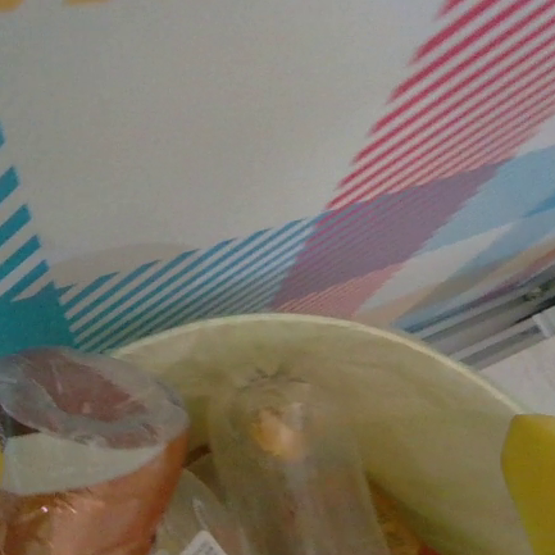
### Looking at this frame, how far are the fingertips from the white label @ 204,540?
14.0 cm

